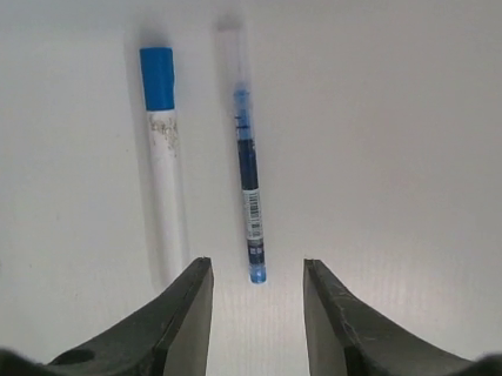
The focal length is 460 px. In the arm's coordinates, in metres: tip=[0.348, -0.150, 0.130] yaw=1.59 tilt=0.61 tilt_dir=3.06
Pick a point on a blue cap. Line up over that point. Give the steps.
Blue cap: pixel (158, 80)
Going straight down, the gripper lands at: (241, 191)
Gap right in the image ≈ -0.042 m
Gap up in the image ≈ 0.061 m
Image right, in the arm's axes = (cos(yaw), sin(yaw)) = (cos(1.59), sin(1.59)) = (-0.019, 1.000)
Image up, in the arm's axes = (-sin(yaw), cos(yaw)) = (-1.000, -0.019)
Move = gap right · image right + gap up · image up = -0.042 · (-0.019, 1.000) + 0.061 · (-1.000, -0.019) = (-0.060, -0.043) m
New position = tip + move = (0.348, -0.150) + (-0.060, -0.043) = (0.288, -0.193) m
Length of the move = √((-0.060)² + (-0.043)²) = 0.074 m
Lined up before the move (within 0.02 m)? 0.074 ≥ 0.02, so no
